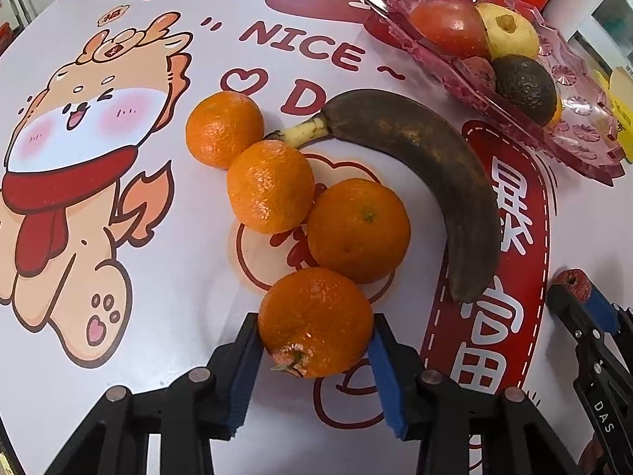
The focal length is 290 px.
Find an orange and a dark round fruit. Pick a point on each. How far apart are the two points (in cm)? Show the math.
Orange: pixel (313, 316), depth ~ 9.4 cm
Dark round fruit: pixel (524, 82), depth ~ 11.9 cm
Difference in the image plane ~ 18.2 cm
Depth difference = 11.9 - 9.4 = 2.5 cm
Total distance = sqrt(difference in the image plane**2 + depth difference**2) = sqrt(18.2**2 + 2.5**2) = 18.4 cm
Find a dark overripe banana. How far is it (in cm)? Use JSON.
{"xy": [379, 120], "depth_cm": 13.5}
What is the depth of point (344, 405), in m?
0.126
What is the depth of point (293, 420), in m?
0.122
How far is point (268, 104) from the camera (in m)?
0.156
